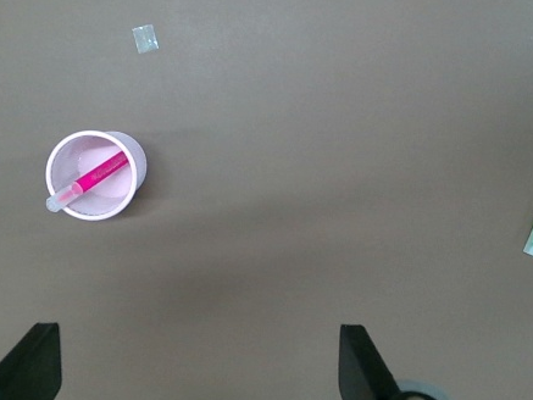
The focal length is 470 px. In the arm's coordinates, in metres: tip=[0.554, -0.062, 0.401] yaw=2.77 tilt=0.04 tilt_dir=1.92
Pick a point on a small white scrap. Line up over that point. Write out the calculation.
Small white scrap: at (145, 38)
Where the gripper would land: (214, 168)
Error right in the image ≈ -0.075 m
Error up in the image ≈ 0.154 m
Image right, in the arm's axes = (cos(yaw), sin(yaw)) = (cos(2.77), sin(2.77)) = (-0.932, 0.363)
Image up, in the arm's axes = (-sin(yaw), cos(yaw)) = (-0.363, -0.932)
Move = error right · image right + error up · image up = -0.075 · (-0.932, 0.363) + 0.154 · (-0.363, -0.932) = (0.014, -0.171) m
Goal = tip + move = (0.554, -0.062) + (0.014, -0.171) = (0.568, -0.233) m
Length of the move = √(0.014² + (-0.171)²) = 0.172 m
Lined up already (within 0.02 m)? 0.172 ≥ 0.02, so no
